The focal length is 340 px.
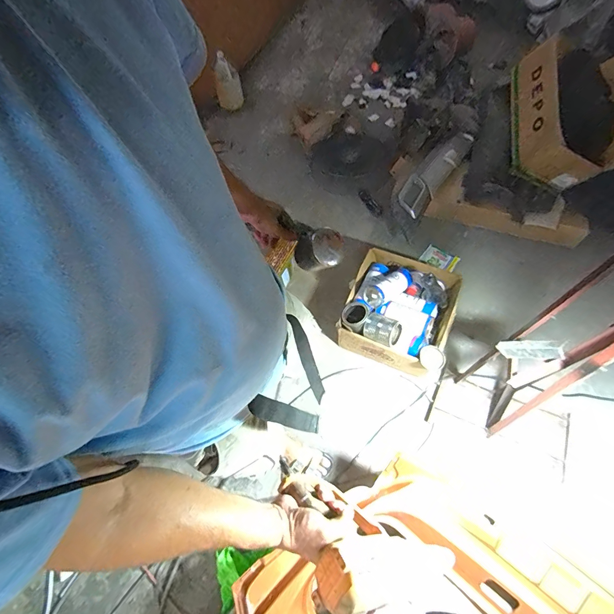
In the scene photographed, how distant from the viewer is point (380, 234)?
1.70m

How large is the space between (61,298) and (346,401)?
4.090ft

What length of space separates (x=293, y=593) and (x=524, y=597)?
57.4 centimetres

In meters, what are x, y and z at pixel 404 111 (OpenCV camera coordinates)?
(0.526, -1.053, 1.834)

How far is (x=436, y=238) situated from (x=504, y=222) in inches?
11.27

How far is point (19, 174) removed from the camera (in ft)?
0.52

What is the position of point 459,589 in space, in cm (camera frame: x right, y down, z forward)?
(39.6, 73.7, 88.7)

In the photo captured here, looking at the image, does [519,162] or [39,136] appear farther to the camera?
[519,162]

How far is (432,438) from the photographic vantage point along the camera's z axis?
1.23m

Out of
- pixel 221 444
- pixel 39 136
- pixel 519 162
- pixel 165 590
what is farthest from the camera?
pixel 519 162

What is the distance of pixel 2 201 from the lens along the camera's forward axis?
155 millimetres

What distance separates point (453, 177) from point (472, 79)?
2.087 feet

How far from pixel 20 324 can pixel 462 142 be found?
6.175 feet

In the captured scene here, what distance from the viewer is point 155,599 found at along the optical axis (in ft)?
3.54

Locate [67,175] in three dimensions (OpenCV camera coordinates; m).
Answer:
(-0.123, -0.068, 0.175)

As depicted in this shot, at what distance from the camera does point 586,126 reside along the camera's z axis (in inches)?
59.25

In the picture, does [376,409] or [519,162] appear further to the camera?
[519,162]

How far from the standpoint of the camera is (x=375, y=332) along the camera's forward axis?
118.5cm

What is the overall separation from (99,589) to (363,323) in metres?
1.22

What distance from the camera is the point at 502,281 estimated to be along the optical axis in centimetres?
149.8

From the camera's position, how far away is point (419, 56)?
6.653ft

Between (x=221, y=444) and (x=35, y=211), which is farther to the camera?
(x=221, y=444)

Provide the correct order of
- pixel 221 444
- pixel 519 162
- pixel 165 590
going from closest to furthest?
pixel 221 444, pixel 165 590, pixel 519 162
